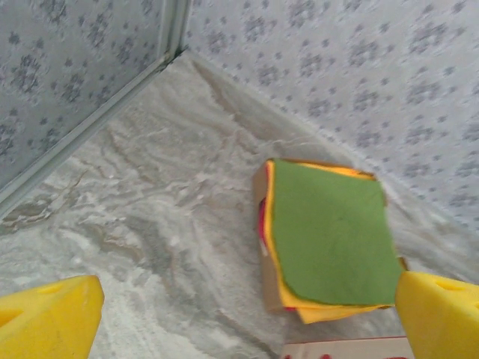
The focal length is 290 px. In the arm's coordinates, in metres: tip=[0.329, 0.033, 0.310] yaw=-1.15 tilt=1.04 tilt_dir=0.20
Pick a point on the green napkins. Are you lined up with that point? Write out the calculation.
Green napkins: at (329, 232)
Spot straight below the gripper: (154, 340)
Offset right in the image ≈ 0.210 m
Offset up in the image ≈ 0.135 m
Image right, in the arm's axes = (cos(yaw), sin(yaw)) = (cos(-1.15), sin(-1.15)) = (0.408, -0.913)
Image up, in the arm's axes = (-sin(yaw), cos(yaw)) = (0.913, 0.408)
Move = offset right × image right + offset up × image up = 0.210 × (0.408, -0.913) + 0.135 × (0.913, 0.408) = (0.209, -0.137) m
New position = tip + move = (0.329, 0.033) + (0.209, -0.137) = (0.538, -0.104) m
Length of the move = √(0.209² + (-0.137)²) = 0.250 m
Lined up (within 0.02 m)? 0.250 ≥ 0.02, so no
